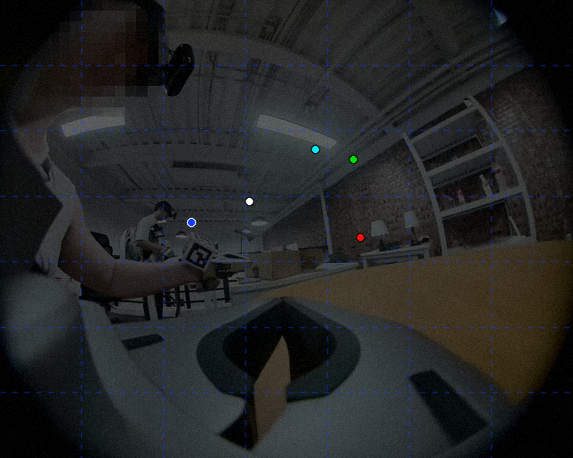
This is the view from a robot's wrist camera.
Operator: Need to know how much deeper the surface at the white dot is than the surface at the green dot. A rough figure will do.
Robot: 164cm
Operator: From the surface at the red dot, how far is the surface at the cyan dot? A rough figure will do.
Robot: 201cm
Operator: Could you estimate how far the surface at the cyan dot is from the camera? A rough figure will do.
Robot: 256cm
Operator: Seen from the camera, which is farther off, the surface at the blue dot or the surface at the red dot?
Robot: The surface at the blue dot
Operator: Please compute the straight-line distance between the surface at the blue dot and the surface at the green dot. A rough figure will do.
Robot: 548cm
